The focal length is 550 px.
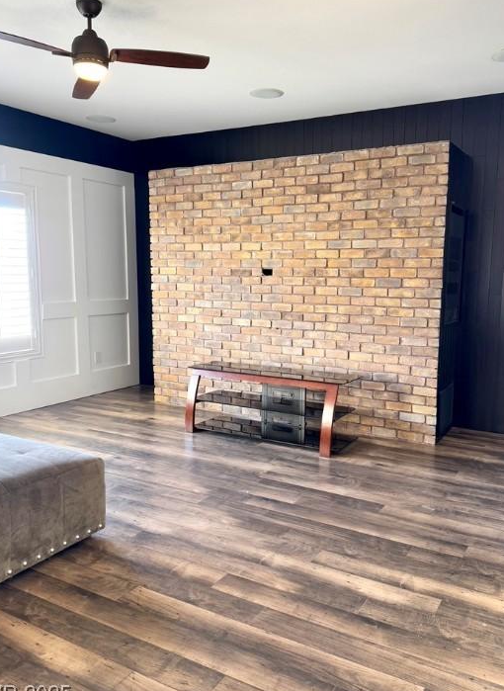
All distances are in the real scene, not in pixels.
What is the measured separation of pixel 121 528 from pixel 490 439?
2940mm

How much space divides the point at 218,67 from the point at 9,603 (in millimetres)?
3341

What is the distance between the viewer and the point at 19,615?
207cm

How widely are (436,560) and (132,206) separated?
4.89m

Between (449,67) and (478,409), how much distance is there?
2598 millimetres

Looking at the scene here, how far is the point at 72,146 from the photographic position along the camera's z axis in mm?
5327

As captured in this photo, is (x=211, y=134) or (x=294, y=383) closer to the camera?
(x=294, y=383)

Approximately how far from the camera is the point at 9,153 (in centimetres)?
468

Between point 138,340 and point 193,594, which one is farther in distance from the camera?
point 138,340

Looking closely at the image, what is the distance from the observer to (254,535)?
2.71 m

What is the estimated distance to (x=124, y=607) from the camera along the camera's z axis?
2.12 metres

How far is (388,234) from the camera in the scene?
413 centimetres

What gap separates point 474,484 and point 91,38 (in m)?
3.28

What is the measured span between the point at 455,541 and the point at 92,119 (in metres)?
4.59

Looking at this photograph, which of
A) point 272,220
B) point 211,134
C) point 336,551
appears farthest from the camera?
point 211,134

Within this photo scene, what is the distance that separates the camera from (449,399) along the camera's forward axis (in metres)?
4.43

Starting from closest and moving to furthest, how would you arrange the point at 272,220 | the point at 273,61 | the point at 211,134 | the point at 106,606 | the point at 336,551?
the point at 106,606, the point at 336,551, the point at 273,61, the point at 272,220, the point at 211,134

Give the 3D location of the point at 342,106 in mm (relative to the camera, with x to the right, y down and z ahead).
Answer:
(756, -2001, 4549)

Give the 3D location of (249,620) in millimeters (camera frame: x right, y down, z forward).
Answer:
(-9, 1021, 2053)

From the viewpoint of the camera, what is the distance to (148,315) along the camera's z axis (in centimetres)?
623

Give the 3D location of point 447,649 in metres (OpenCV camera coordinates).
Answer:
(0.67, 1.04, 1.90)

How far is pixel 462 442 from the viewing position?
4196mm

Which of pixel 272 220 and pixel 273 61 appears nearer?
pixel 273 61
